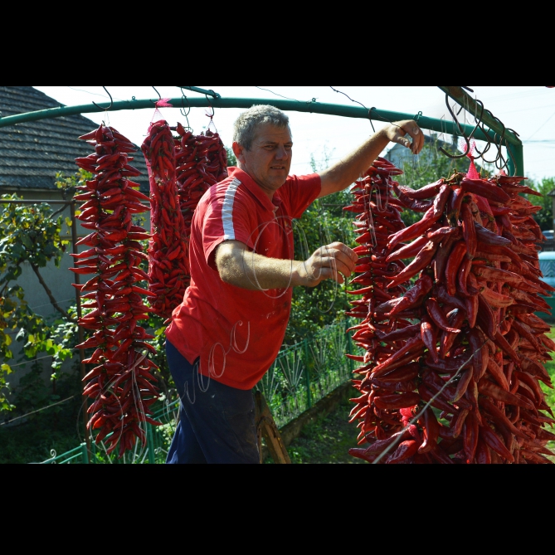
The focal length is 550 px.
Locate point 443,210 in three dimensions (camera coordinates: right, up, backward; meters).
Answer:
(0.45, 0.18, -1.50)

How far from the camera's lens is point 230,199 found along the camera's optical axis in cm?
199

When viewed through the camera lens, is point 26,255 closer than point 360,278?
No

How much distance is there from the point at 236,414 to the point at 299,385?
3.72m

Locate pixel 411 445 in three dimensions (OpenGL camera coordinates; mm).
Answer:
(383, -478, -1570)

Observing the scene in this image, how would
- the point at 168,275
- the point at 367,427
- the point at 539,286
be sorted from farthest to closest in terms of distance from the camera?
the point at 168,275 > the point at 367,427 > the point at 539,286

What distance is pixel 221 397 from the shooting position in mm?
2270

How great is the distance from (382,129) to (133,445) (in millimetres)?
2054

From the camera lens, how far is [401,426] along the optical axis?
2.17m

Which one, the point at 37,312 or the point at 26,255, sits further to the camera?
the point at 37,312

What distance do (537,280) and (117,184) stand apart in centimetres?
208

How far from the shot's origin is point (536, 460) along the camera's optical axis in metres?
1.82

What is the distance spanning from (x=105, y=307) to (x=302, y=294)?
3628 mm

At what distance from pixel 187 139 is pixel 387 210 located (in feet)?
4.59

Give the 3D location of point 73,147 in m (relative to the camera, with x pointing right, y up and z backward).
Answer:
(-2.74, 1.75, -7.38)

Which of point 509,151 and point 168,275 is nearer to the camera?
point 509,151

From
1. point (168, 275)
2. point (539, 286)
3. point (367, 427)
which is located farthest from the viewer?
point (168, 275)

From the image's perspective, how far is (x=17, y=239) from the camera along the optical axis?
477cm

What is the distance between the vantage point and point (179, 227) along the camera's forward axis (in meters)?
3.21

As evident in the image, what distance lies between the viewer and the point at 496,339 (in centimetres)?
156

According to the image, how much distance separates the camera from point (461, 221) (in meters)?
1.48

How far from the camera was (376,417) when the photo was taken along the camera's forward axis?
7.81 ft

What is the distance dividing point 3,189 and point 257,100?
420 cm
